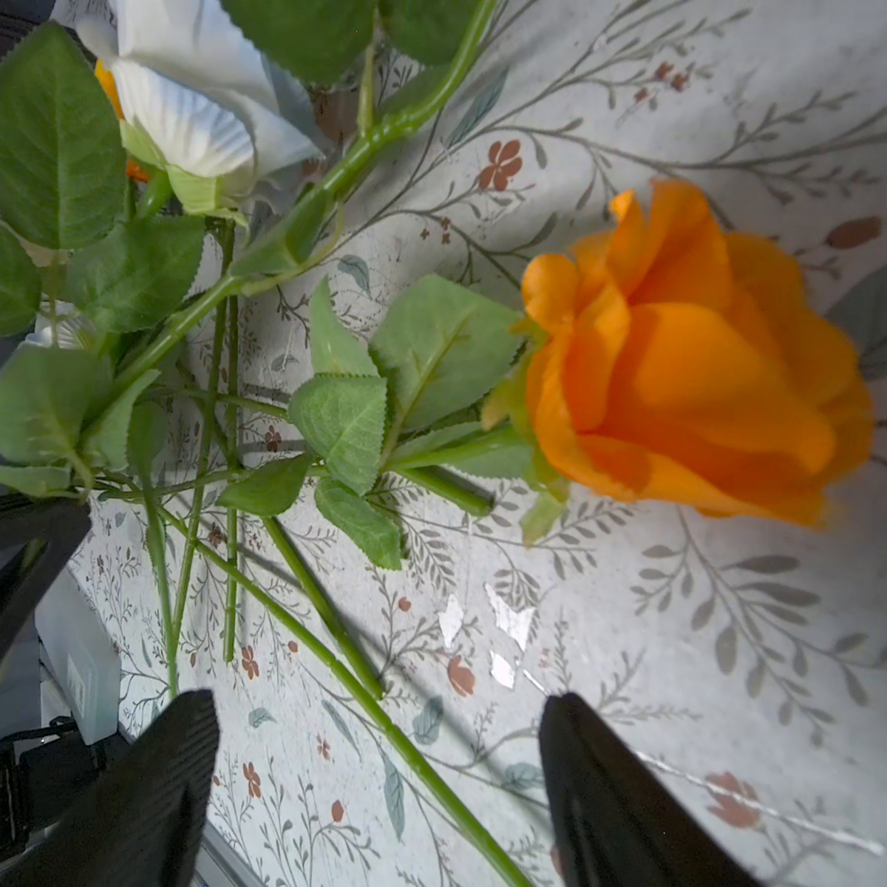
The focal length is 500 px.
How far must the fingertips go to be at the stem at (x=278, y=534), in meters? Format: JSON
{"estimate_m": 0.172}

